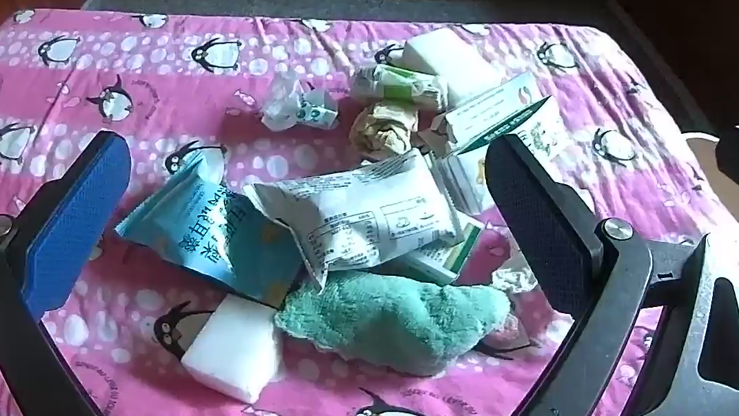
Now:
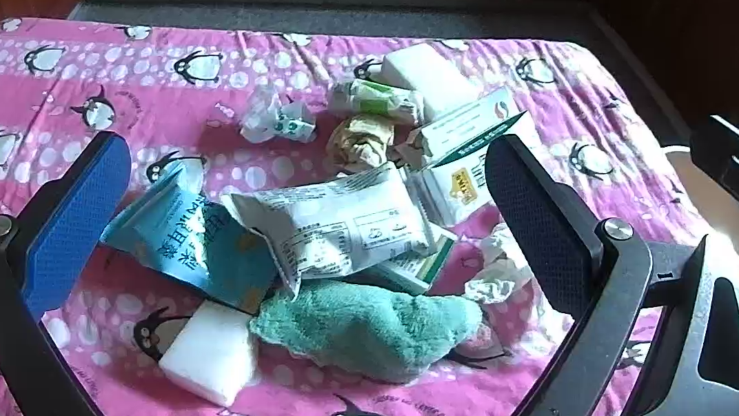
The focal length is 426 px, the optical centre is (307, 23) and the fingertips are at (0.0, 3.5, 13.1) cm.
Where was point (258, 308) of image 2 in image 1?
[283, 301]
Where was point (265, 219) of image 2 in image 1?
[289, 210]
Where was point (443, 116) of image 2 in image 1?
[467, 102]
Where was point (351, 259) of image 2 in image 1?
[378, 249]
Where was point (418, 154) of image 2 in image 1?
[442, 140]
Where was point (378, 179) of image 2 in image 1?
[404, 166]
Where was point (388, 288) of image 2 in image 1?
[415, 279]
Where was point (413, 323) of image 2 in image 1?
[442, 314]
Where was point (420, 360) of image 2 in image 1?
[448, 352]
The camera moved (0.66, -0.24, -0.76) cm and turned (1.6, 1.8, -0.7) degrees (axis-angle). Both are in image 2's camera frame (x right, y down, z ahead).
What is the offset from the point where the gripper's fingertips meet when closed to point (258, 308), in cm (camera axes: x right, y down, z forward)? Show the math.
In image 1: (283, 301)
Lens distortion: too large to triangulate
Depth by eye ≈ 21.7 cm
Right of the camera ≈ -3.0 cm
Down from the camera ≈ 17.4 cm
Offset = (right, down, depth) - fingertips = (-3.0, 17.4, 21.7) - (0.0, 3.5, 13.1) = (-3.0, 13.9, 8.6) cm
Between the fingers? no
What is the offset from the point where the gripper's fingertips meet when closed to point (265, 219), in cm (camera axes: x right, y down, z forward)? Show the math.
In image 1: (289, 210)
Lens distortion: too large to triangulate
Depth by eye ≈ 24.2 cm
Right of the camera ≈ -2.6 cm
Down from the camera ≈ 12.1 cm
Offset = (right, down, depth) - fingertips = (-2.6, 12.1, 24.2) - (0.0, 3.5, 13.1) = (-2.6, 8.6, 11.1) cm
Between the fingers? no
